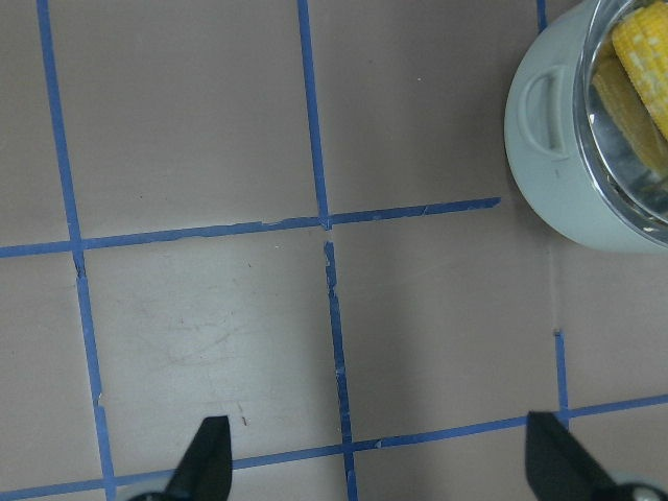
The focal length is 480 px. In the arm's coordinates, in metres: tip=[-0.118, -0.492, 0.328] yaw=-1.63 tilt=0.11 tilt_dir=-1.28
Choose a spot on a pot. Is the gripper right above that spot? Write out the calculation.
Pot: at (553, 177)
Where the gripper would land: (314, 287)
Gap right in the image ≈ 0.201 m
Gap up in the image ≈ 0.102 m
Image right, in the arm's axes = (cos(yaw), sin(yaw)) = (cos(-1.63), sin(-1.63)) = (-0.059, -0.998)
Image up, in the arm's axes = (-sin(yaw), cos(yaw)) = (0.998, -0.059)
Move = gap right × image right + gap up × image up = 0.201 × (-0.059, -0.998) + 0.102 × (0.998, -0.059) = (0.090, -0.207) m
New position = tip + move = (-0.118, -0.492) + (0.090, -0.207) = (-0.028, -0.699) m
Length of the move = √(0.090² + (-0.207)²) = 0.226 m
Lined up (within 0.02 m)? 0.226 ≥ 0.02, so no
